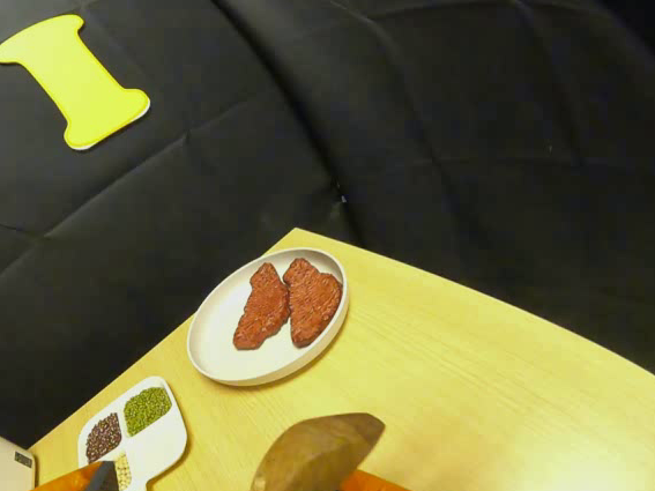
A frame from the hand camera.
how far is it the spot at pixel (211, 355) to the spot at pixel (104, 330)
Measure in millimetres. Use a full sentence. A string stretched from the spot at pixel (211, 355) to the spot at pixel (104, 330) would measure 270 millimetres.
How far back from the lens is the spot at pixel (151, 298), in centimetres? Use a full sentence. The range from the camera to the spot at pixel (151, 298) is 56.6 centimetres.
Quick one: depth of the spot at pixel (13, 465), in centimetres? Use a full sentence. The spot at pixel (13, 465) appears at a camera distance of 25.5 centimetres.
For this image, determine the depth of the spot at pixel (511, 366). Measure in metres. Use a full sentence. From where the picture was taken, the spot at pixel (511, 366) is about 0.258 metres away.
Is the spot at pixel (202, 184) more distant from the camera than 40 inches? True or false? False
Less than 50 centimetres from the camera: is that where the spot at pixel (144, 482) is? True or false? True
